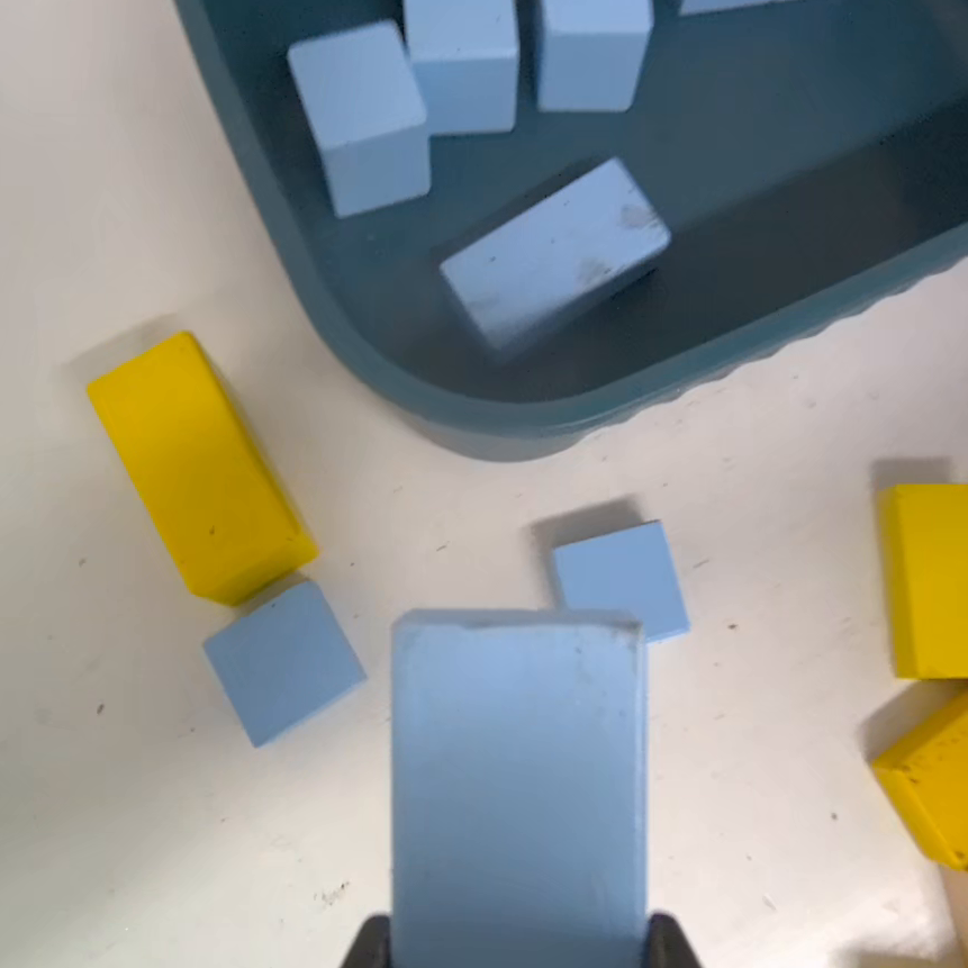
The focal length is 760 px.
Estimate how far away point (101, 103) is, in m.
0.230
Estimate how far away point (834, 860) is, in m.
0.202
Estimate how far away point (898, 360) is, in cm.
23.0
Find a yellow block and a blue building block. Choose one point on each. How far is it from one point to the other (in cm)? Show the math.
Yellow block: pixel (226, 519), depth ≈ 18.0 cm
Blue building block: pixel (518, 688), depth ≈ 8.2 cm
Difference in the image plane ≈ 7.2 cm
Depth difference = 18.0 - 8.2 = 9.8 cm
Distance = sqrt(difference in the image plane^2 + depth difference^2) = sqrt(7.2^2 + 9.8^2) = 12.2 cm
